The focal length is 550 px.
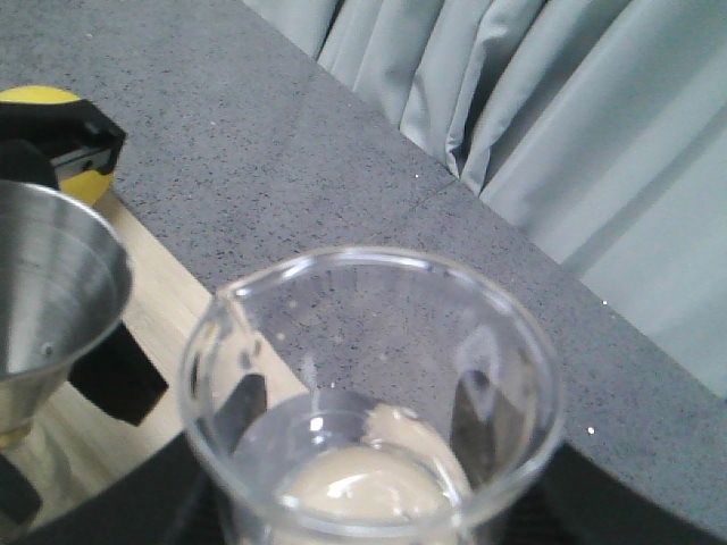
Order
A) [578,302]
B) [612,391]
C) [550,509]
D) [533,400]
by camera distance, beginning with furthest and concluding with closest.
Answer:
[578,302], [612,391], [533,400], [550,509]

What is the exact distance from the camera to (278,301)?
74 mm

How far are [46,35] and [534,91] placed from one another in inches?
15.69

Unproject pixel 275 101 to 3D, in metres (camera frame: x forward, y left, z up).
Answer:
(0.514, 0.085, 0.146)

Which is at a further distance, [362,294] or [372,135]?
[372,135]

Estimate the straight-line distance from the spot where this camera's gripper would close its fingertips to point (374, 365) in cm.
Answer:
2.1

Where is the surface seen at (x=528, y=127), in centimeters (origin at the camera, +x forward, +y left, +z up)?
(51.3, -14.8, 12.2)

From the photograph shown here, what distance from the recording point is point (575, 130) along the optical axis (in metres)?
0.488

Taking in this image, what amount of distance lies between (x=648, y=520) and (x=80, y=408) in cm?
23.5

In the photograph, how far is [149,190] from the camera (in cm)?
36.8

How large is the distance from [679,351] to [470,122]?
287 mm

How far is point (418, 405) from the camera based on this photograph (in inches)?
3.88

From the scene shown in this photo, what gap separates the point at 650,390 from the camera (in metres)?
0.468

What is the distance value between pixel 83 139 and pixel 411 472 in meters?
0.153

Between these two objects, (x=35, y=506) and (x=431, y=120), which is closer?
(x=35, y=506)

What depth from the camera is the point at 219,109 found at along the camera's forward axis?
1.529 feet

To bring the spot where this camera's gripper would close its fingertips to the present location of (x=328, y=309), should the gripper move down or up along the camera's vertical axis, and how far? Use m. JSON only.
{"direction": "up", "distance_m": 0.024}

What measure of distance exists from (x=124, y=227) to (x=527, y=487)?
0.292 m

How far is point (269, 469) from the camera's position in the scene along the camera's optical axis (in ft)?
0.264

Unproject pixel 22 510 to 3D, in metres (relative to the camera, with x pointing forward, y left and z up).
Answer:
(0.105, 0.065, -0.047)

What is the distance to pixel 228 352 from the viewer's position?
0.067 meters

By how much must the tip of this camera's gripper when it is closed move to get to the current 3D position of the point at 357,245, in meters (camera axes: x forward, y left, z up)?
(0.309, 0.009, 0.043)

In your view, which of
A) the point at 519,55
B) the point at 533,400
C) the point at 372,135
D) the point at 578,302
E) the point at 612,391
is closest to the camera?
the point at 533,400

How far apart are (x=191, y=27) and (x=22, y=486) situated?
1.698 ft

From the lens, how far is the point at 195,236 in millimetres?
359

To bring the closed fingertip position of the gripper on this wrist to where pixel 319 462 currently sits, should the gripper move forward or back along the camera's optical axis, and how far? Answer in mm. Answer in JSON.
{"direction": "back", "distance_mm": 32}

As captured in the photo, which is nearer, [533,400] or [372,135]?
[533,400]
